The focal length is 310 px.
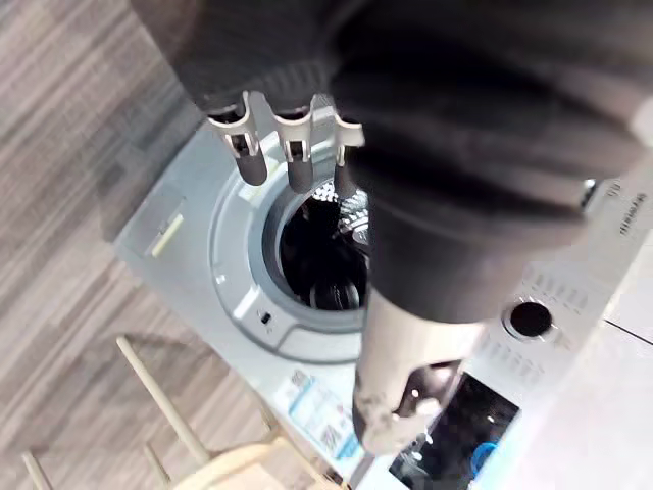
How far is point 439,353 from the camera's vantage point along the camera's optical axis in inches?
4.09

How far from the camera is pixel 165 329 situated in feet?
2.827

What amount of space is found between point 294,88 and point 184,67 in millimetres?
40

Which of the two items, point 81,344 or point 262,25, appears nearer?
point 262,25

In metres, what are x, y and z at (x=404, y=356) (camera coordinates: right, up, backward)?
(0.024, -0.035, -0.107)

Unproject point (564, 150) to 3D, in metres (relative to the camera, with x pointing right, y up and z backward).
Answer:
(0.047, 0.021, -0.062)

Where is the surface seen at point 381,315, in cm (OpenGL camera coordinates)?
(1.6, -2.1, -10.6)

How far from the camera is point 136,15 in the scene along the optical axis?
500 mm

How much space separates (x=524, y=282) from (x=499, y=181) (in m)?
0.322

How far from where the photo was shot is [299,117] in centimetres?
14.5

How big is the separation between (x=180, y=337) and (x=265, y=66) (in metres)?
0.963

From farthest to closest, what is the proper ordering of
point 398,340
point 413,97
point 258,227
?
point 258,227
point 398,340
point 413,97

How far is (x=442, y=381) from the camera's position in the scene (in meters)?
0.113

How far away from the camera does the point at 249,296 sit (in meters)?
0.482

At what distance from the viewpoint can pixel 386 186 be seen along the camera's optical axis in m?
0.078

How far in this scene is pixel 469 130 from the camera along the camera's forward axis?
0.207ft

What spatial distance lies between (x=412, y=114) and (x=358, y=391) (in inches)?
4.50

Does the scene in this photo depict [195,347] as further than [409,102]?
Yes

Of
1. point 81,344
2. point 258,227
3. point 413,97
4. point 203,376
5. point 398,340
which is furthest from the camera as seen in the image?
point 203,376

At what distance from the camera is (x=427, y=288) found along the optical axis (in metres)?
0.090

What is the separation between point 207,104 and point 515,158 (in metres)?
0.119

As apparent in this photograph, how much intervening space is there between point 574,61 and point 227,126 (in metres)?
0.130

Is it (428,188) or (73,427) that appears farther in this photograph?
(73,427)
